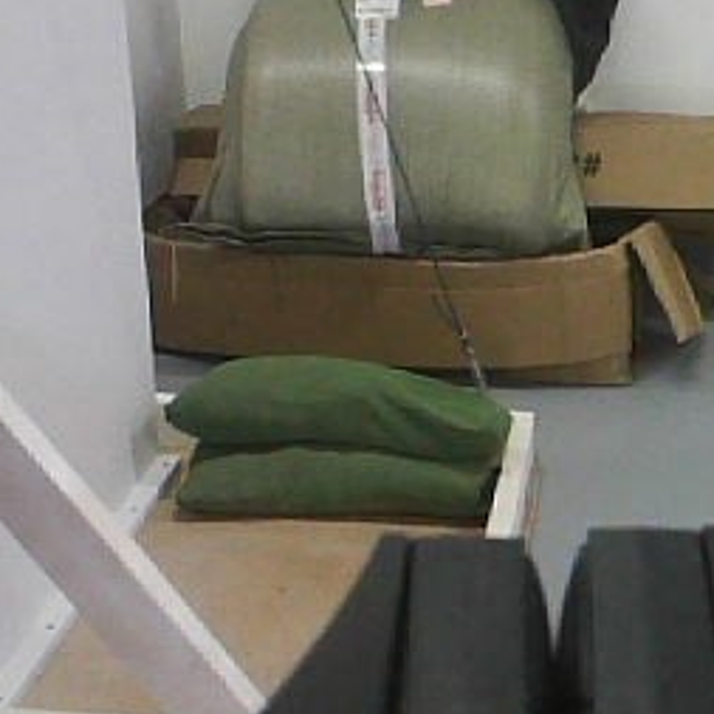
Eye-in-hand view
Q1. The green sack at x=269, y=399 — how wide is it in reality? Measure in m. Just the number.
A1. 0.12

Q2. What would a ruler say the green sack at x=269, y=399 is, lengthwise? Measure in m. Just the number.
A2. 0.45

